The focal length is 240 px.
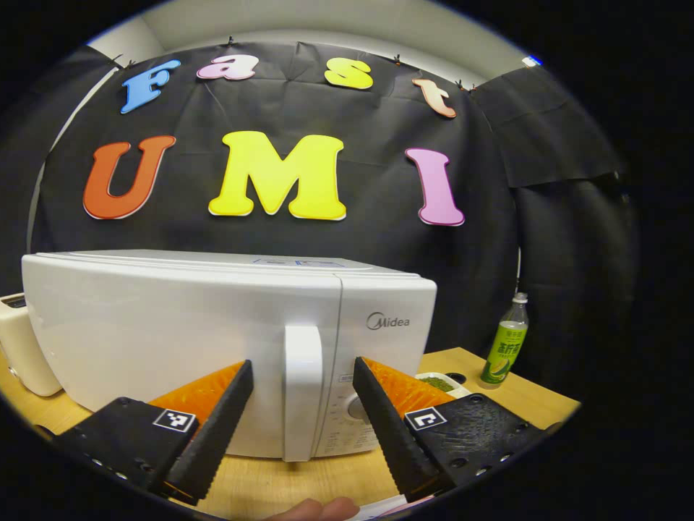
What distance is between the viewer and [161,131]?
402 mm

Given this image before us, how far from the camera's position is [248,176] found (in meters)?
0.492

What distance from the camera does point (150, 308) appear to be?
0.096m

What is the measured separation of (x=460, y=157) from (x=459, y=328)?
0.623m

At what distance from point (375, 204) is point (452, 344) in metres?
0.520

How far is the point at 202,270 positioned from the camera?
4.40 inches

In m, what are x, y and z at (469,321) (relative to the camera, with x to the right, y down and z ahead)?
(0.400, 0.213, 0.643)

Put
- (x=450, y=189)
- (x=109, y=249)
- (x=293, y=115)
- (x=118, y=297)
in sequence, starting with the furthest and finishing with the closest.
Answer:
(x=450, y=189) > (x=293, y=115) > (x=109, y=249) > (x=118, y=297)

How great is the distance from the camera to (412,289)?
5.49 inches

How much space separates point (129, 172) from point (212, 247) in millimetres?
379

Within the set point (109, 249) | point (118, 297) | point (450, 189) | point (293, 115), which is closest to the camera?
point (118, 297)

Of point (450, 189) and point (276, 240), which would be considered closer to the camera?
point (276, 240)

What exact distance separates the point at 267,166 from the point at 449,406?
59.3cm

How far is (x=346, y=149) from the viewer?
1.847 feet

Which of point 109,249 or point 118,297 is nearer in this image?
point 118,297

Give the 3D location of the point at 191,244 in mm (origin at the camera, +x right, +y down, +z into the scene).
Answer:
(-356, -45, 445)

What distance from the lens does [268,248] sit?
1.629 feet

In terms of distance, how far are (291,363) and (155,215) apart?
0.563 meters

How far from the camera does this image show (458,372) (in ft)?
1.289

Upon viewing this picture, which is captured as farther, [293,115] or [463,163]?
[463,163]

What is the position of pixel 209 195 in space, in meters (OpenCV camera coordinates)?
(-0.322, -0.183, 0.461)

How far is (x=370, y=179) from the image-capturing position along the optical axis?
0.571 metres

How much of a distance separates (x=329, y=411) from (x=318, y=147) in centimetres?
61.7
